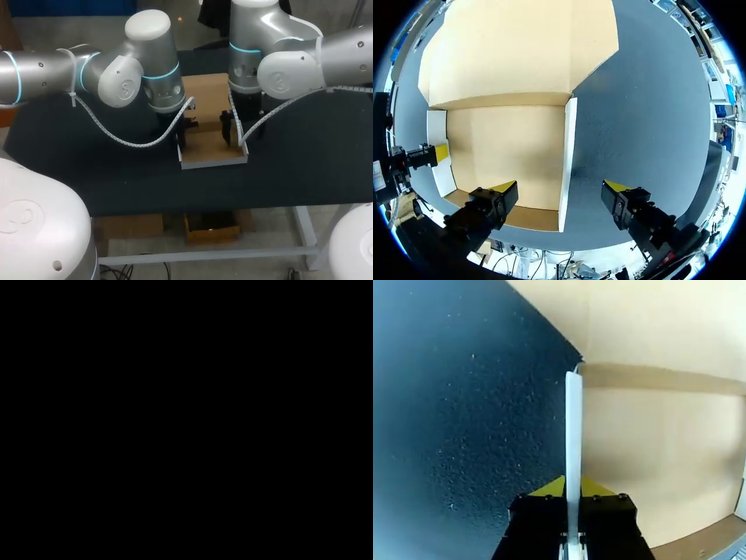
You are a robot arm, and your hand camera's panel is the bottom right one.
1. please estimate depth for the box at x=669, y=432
11.2 cm.
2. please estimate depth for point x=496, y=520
11.1 cm.
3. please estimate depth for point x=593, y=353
10.6 cm.
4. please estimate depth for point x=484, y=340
10.4 cm.
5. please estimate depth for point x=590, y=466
11.1 cm.
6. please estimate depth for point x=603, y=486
11.3 cm.
